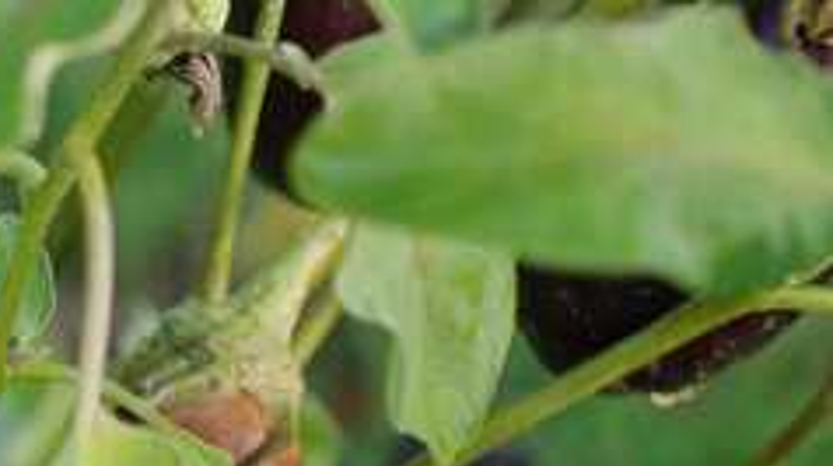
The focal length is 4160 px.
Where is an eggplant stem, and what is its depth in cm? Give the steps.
Position in the image: (96, 292)
Edges: (89, 436), (96, 155)
Size in pixels = √((96 − 89)² + (436 − 155)²) = 281 px
Physical size ≈ 5.6 cm
Depth = focal length × physical size ÷ size in pixels = 4160 × 5.6 ÷ 281 = 82.9 cm
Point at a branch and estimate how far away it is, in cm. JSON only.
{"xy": [561, 401], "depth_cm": 95.0}
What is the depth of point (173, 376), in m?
0.998
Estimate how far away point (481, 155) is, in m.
0.715
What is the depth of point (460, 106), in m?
0.718
